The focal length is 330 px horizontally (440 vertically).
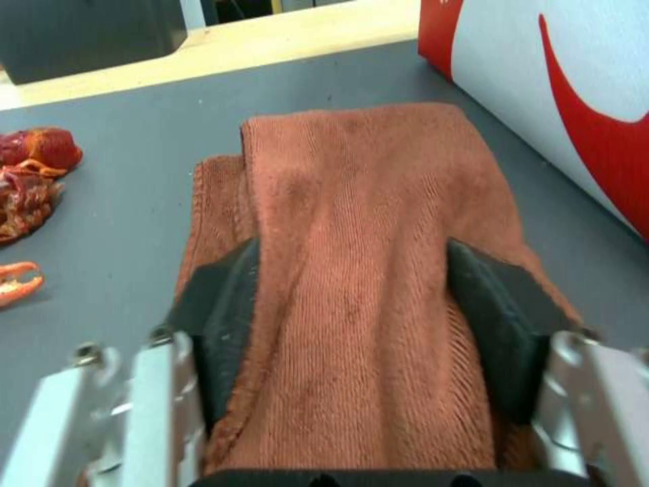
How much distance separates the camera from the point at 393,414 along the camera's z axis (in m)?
0.10

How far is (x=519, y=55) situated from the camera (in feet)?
0.54

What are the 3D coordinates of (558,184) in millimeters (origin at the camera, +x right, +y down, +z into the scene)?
(118, -24, 166)

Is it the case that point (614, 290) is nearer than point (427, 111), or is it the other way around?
point (614, 290)

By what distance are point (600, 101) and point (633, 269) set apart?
5.2 centimetres

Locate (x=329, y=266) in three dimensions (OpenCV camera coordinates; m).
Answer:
(0.002, 0.006, 0.131)

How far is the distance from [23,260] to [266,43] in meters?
0.34

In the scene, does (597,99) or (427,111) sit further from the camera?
(427,111)

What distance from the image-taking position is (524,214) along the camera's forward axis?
0.521 feet

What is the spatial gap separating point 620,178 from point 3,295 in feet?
0.91

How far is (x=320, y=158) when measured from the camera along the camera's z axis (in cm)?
17.2

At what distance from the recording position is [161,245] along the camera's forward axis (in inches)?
7.07

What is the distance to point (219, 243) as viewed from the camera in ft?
0.49

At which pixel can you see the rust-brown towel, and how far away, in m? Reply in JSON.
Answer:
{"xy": [358, 270], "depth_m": 0.128}

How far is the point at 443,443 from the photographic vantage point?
9.0 centimetres

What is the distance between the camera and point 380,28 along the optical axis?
0.42 meters

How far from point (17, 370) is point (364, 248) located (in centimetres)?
14.9

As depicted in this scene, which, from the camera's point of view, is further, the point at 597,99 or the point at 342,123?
the point at 342,123
